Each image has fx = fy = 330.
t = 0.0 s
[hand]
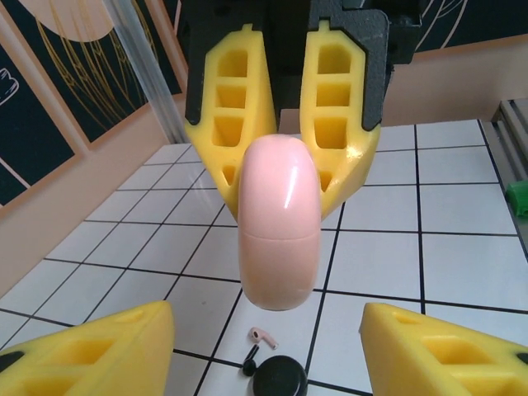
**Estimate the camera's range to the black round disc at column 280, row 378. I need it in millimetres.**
It's about 290 millimeters away.

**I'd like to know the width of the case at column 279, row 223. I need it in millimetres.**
About 21 millimeters across.

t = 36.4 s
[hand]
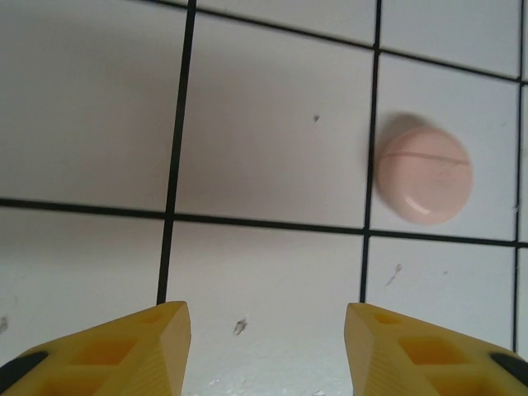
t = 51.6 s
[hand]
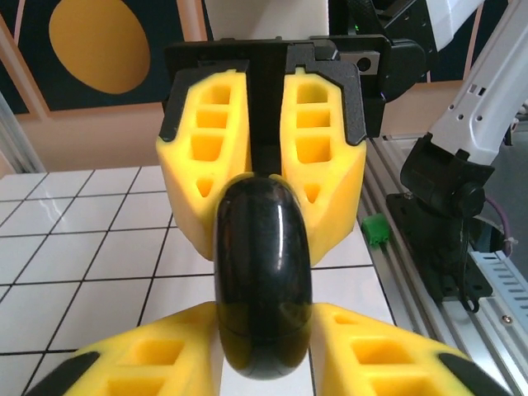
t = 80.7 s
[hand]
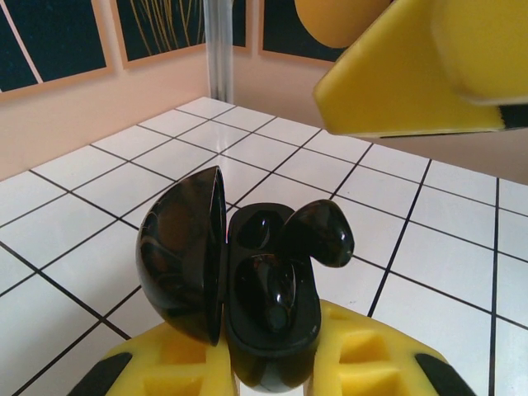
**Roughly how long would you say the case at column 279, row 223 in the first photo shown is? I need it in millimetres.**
Around 49 millimeters, longest side.

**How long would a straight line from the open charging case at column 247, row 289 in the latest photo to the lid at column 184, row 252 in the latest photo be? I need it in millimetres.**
Somewhere around 15 millimeters.

